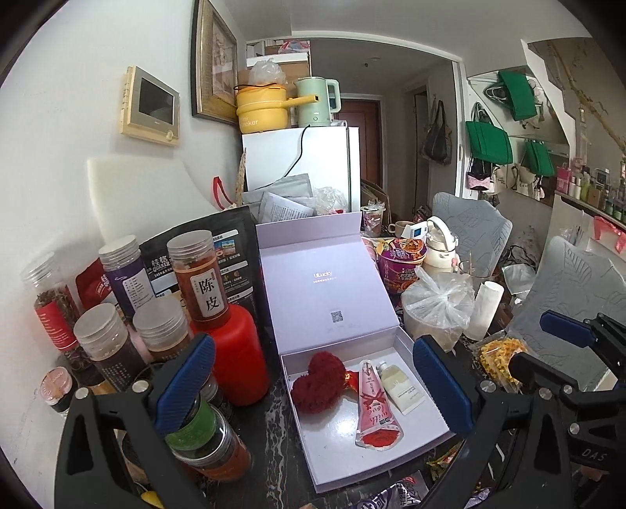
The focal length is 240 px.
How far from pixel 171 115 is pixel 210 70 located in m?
0.285

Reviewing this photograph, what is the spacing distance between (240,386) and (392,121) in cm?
378.5

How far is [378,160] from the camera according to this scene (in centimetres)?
361.5

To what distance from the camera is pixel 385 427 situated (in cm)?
27.8

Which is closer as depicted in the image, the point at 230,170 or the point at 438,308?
the point at 438,308

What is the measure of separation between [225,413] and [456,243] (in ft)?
2.087

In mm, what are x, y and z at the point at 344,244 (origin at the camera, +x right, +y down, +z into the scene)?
(71, -44, 509)

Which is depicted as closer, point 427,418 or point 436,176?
point 427,418

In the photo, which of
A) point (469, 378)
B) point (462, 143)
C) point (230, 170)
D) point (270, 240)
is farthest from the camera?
point (462, 143)

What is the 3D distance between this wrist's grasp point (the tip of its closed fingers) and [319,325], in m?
0.281

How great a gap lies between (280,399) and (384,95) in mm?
4039

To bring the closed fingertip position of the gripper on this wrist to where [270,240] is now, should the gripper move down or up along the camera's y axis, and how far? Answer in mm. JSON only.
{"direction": "up", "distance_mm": 85}

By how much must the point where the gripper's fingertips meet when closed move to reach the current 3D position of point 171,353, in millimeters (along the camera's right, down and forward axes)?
(-141, 55, 71)

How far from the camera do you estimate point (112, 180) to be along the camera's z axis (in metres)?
0.286

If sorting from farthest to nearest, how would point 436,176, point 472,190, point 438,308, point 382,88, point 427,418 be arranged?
point 382,88 > point 436,176 > point 472,190 > point 438,308 > point 427,418

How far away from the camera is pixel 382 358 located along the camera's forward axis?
16.26 inches

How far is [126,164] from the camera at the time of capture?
1.050 ft

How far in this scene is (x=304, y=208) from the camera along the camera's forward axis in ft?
1.938

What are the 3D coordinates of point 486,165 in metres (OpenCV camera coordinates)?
(1.440, -0.824, 1.474)

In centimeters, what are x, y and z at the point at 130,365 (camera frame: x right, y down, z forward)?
(-18.5, 10.3, 17.8)

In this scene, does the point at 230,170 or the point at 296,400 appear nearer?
the point at 296,400

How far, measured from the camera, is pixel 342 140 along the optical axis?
942 mm

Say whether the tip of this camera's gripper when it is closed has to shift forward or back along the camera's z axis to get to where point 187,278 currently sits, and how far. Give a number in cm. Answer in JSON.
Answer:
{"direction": "forward", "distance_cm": 12.2}

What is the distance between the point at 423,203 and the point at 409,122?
1.135 m

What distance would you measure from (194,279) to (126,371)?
5.26 inches

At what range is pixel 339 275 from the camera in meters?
0.463

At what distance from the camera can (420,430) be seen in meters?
0.271
